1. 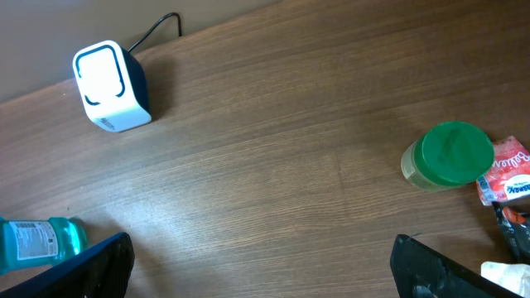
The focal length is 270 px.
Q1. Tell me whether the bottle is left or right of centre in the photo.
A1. right

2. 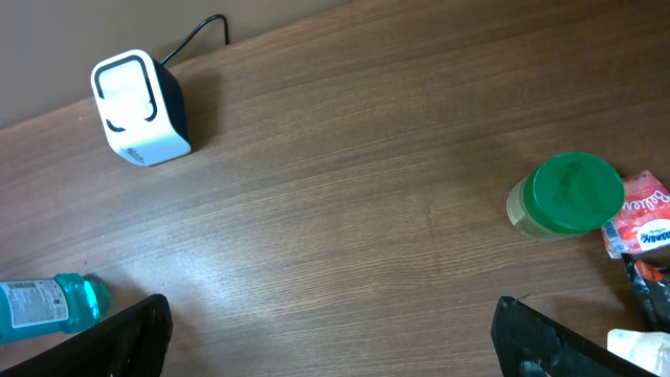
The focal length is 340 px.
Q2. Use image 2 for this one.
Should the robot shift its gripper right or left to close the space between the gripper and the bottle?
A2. left

